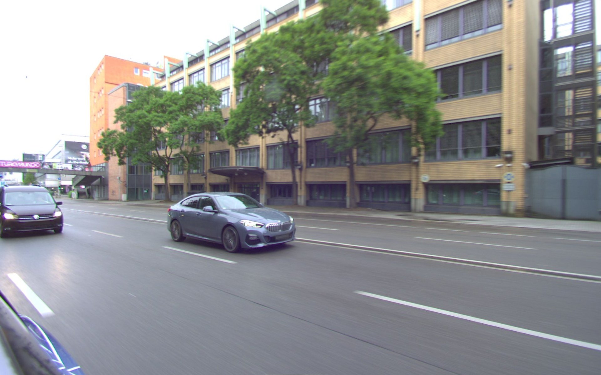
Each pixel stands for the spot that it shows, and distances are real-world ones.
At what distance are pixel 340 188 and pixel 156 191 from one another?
38.9 m

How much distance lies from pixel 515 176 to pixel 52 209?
2451 cm

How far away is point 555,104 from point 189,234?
33.2 m

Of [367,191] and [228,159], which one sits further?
[228,159]

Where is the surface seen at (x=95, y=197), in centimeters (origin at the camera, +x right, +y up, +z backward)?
(-4496, -245, -6992)

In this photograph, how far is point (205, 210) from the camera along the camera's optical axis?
8.56 m

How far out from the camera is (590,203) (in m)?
19.3

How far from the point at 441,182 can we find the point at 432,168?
1256 mm

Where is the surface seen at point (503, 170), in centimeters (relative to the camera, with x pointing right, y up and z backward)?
(1339, 100, -2012)

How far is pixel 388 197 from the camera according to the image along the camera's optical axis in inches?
1044

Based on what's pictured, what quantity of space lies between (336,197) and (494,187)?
13.0 meters

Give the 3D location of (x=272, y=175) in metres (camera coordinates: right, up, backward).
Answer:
(-2.59, 1.23, -34.77)

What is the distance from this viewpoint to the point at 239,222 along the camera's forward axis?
8.07 m

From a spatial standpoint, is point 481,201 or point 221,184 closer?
point 481,201

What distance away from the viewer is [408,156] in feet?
82.4

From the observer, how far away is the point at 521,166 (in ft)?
64.3

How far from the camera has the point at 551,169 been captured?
20.5 meters

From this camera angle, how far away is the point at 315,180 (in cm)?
3061

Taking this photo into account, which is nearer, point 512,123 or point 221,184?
point 512,123

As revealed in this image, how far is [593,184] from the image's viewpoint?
1922 cm

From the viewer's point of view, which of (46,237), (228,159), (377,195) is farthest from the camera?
(228,159)

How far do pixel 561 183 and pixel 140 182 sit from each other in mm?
55708

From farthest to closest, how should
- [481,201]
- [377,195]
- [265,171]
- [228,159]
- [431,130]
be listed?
[228,159]
[265,171]
[377,195]
[481,201]
[431,130]
